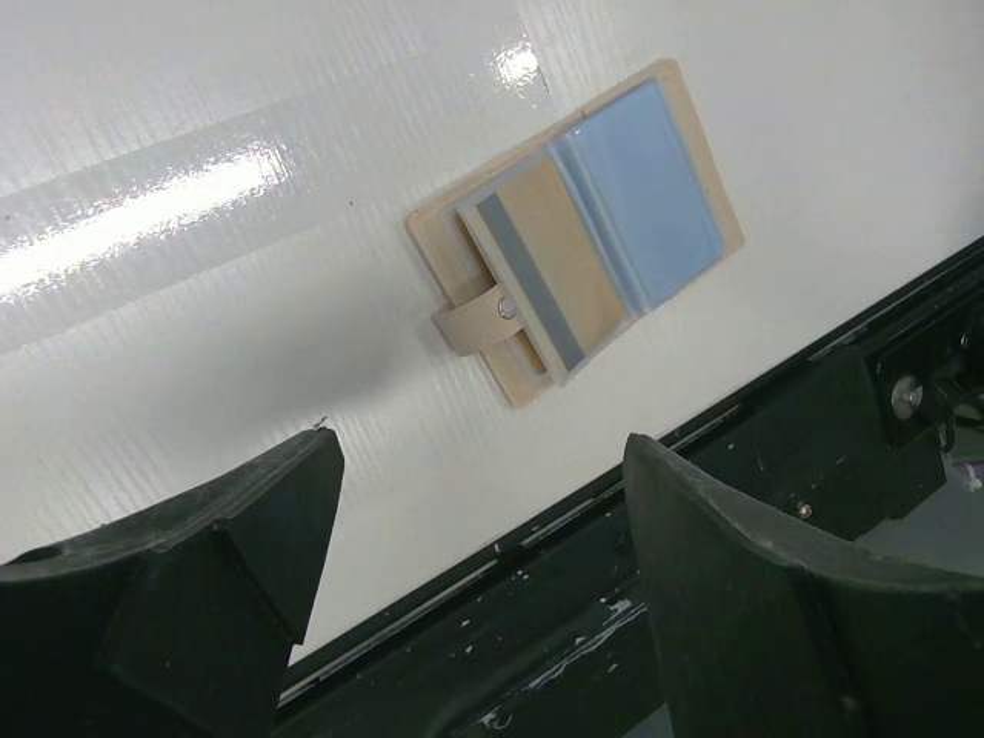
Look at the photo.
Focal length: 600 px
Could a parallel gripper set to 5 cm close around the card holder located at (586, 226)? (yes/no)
no
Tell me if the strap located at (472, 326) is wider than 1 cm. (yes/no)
yes
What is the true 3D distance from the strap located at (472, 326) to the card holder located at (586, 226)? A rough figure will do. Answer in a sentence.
The real-world distance between the strap located at (472, 326) and the card holder located at (586, 226) is approximately 7 cm.
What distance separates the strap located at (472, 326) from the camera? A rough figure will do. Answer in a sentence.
From the lens, the strap located at (472, 326) is about 26 cm away.
